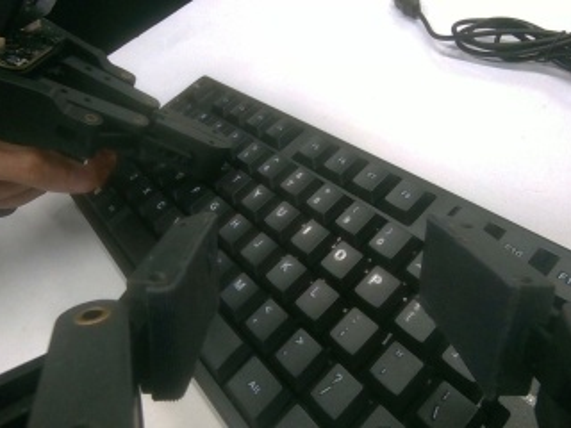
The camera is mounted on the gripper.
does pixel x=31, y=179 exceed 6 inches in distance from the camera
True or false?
True.
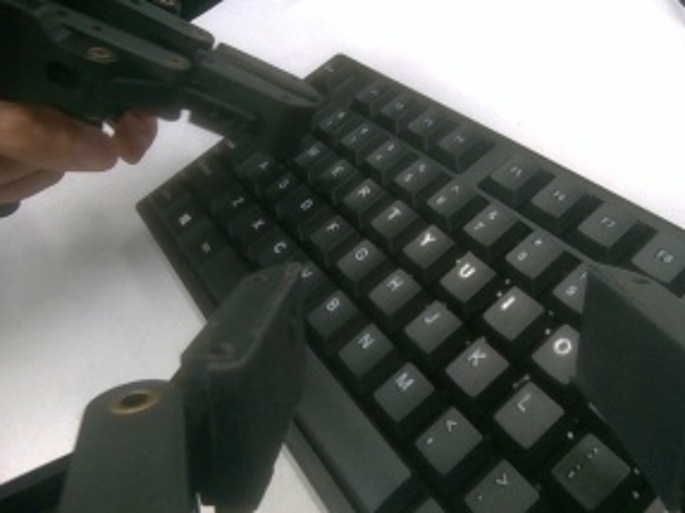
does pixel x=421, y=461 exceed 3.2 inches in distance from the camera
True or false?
True.
